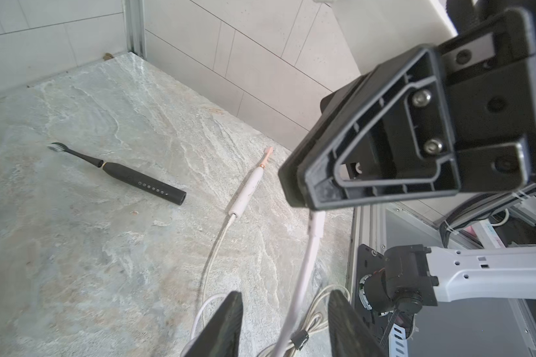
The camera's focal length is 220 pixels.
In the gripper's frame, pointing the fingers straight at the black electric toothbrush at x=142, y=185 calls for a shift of 23.9 cm to the left and 9.1 cm down.
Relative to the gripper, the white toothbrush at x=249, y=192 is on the left.
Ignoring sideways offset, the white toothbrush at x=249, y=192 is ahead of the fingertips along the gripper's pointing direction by 30.6 cm.
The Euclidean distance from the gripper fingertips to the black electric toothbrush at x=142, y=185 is 35.9 cm.
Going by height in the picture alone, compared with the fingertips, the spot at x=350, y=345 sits lower.
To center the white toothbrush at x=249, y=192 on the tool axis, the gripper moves 7.5 cm to the left and 13.7 cm down.
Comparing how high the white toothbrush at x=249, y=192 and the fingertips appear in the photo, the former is higher.
